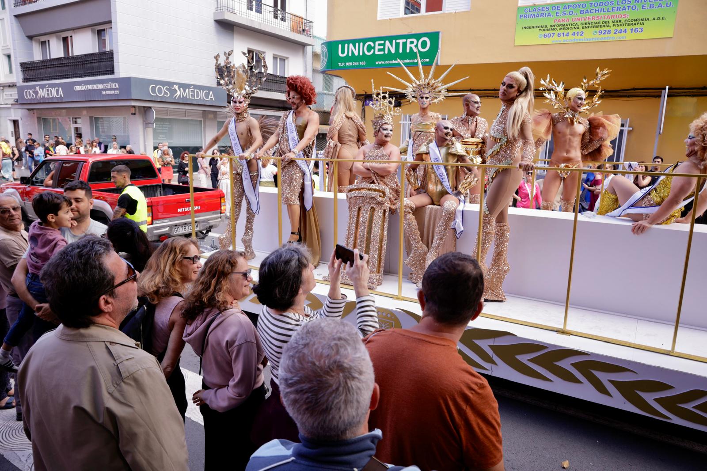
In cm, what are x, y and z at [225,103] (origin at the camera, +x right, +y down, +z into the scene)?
(-569, -587, 2111)

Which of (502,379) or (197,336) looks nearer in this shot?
(197,336)

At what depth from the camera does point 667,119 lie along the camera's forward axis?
1044cm

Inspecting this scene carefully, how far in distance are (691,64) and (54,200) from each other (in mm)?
10795

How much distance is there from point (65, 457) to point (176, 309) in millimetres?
1000

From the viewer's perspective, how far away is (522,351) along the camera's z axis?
336 centimetres

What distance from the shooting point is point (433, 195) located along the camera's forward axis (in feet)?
14.9

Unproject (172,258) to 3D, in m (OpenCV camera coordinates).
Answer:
(-0.99, 0.13, 2.58)

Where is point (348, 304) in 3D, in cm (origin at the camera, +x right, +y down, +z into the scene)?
(-4, 59, 403)

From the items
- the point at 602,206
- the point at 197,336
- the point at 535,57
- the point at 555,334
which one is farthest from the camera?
the point at 535,57

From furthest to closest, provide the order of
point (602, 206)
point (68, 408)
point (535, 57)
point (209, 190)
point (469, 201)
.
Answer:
point (535, 57) → point (209, 190) → point (469, 201) → point (602, 206) → point (68, 408)

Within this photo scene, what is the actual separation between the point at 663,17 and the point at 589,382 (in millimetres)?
8628

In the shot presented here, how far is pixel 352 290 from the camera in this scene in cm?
432

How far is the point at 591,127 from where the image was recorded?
235 inches

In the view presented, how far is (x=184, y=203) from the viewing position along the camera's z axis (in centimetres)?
765

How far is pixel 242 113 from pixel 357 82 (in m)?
8.12

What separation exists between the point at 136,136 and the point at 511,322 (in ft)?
60.9

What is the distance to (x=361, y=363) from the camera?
45.7 inches

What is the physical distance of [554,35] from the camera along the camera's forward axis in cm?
970

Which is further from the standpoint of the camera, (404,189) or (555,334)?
(404,189)

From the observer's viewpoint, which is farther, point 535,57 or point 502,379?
point 535,57

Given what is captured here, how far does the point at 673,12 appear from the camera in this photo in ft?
28.4

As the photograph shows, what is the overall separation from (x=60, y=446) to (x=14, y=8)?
26.5m
